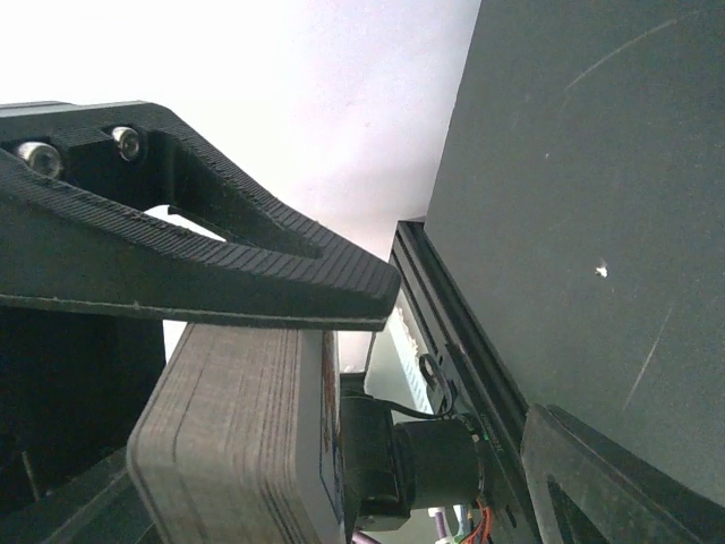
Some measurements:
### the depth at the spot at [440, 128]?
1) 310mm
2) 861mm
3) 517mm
3

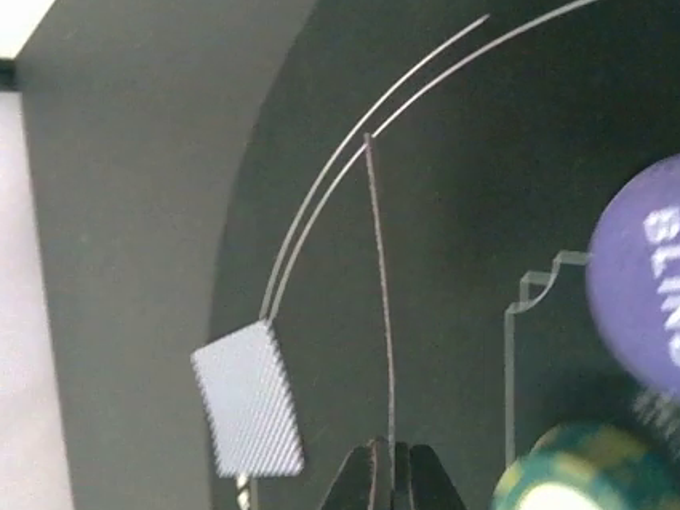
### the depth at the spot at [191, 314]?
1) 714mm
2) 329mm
2

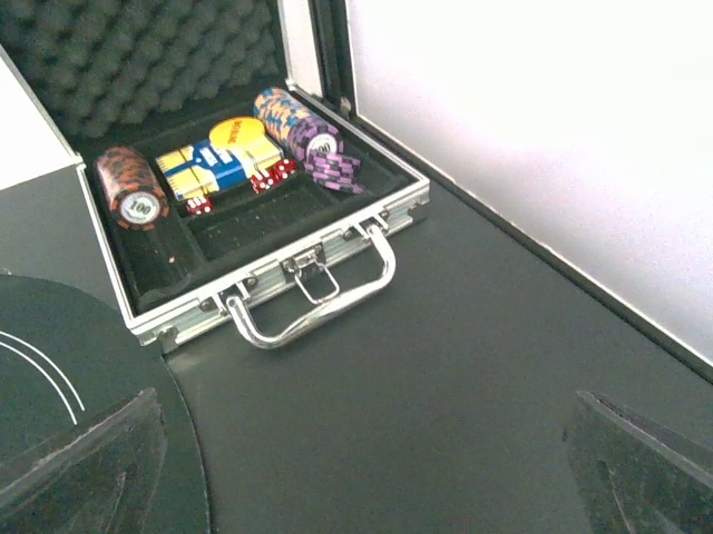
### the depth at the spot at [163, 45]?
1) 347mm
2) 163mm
1

